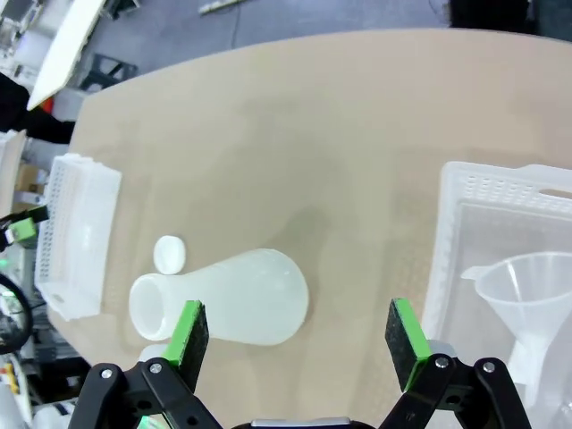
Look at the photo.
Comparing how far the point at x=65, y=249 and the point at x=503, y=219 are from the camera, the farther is the point at x=65, y=249.
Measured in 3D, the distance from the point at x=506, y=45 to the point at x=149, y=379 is 41.6 cm.
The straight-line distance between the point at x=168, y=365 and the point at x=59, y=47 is 148.7 cm.
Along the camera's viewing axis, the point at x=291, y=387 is 33.0 cm out.
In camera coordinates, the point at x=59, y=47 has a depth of 98.0 cm.
